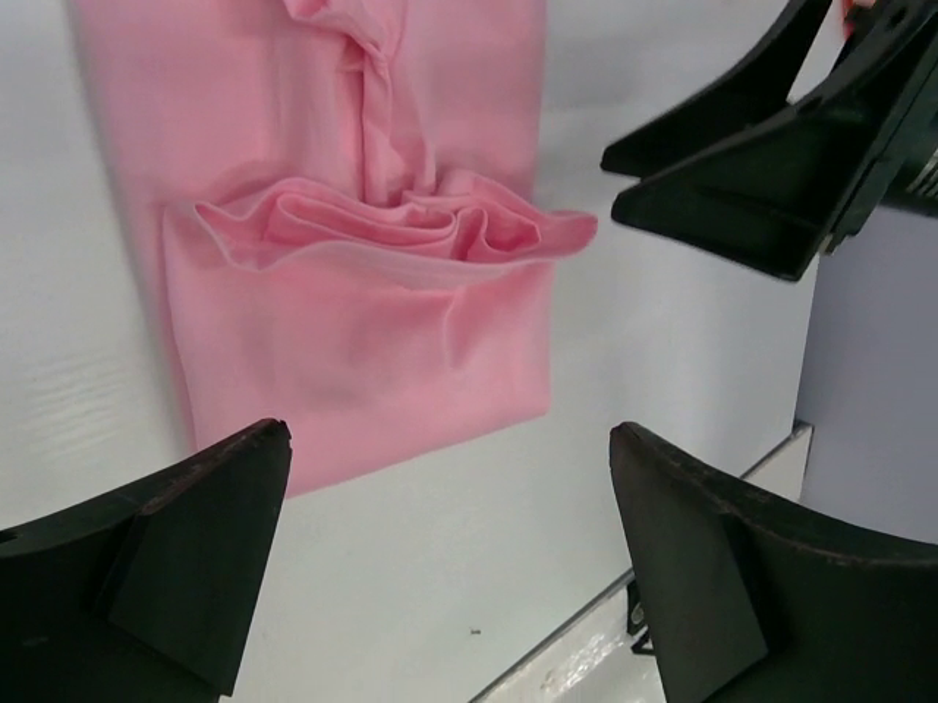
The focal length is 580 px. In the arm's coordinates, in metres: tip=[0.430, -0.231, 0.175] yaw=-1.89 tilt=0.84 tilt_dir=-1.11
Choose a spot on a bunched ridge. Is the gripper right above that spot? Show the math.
Bunched ridge: pixel (396, 232)
Going straight down, the gripper lands at: (261, 314)
Gap right in the image ≈ 0.058 m
Gap up in the image ≈ 0.034 m
Image right, in the arm's axes = (cos(yaw), sin(yaw)) = (cos(-1.89), sin(-1.89)) = (-0.314, -0.949)
Image up, in the arm's axes = (-sin(yaw), cos(yaw)) = (0.949, -0.314)
Move = gap right × image right + gap up × image up = 0.058 × (-0.314, -0.949) + 0.034 × (0.949, -0.314) = (0.014, -0.066) m
Goal = tip + move = (0.430, -0.231) + (0.014, -0.066) = (0.444, -0.297) m
Distance to move = √(0.014² + (-0.066)²) = 0.067 m
Lined up (within 0.02 m)? 0.067 ≥ 0.02, so no
